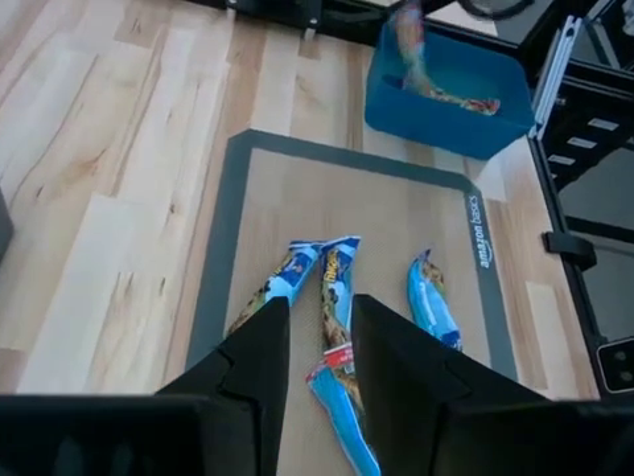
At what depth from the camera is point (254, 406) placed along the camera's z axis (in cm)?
5.6

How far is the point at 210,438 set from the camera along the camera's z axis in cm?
3.6

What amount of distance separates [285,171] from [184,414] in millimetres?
428

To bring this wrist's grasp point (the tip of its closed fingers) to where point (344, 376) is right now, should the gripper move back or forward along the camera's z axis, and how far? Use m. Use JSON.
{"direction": "forward", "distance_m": 0.215}

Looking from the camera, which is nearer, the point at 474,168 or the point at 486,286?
the point at 486,286

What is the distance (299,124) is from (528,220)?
28.9 centimetres

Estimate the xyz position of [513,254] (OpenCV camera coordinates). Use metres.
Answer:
(0.212, 0.018, 0.480)

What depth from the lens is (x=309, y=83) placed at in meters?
0.53

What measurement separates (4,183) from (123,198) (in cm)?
10.3

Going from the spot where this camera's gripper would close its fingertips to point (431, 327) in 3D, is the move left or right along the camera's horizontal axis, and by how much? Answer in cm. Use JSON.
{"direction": "right", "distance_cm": 9.7}

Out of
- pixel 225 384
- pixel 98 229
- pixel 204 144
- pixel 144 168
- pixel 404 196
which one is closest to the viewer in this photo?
pixel 225 384

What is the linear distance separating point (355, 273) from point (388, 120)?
0.659ft

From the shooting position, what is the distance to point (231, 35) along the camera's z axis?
1.778 ft

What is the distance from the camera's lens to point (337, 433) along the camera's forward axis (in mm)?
321

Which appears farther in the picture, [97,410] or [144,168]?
[144,168]

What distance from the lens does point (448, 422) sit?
0.06 meters

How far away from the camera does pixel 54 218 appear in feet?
1.17

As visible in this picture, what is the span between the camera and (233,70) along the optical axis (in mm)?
509

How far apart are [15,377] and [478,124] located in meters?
0.51

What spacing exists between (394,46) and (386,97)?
3.37 inches

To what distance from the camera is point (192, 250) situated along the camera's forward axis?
1.242 ft

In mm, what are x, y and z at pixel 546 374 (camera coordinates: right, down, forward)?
(214, 128, 415)

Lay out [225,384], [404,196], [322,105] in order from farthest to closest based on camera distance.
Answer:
[322,105], [404,196], [225,384]

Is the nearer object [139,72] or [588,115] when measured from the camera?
[139,72]

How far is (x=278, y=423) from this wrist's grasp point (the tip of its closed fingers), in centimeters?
3.8

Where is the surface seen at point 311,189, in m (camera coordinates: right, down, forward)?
(-0.007, -0.051, 0.451)

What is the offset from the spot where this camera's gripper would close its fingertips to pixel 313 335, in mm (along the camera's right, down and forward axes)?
(-5, 64, 260)
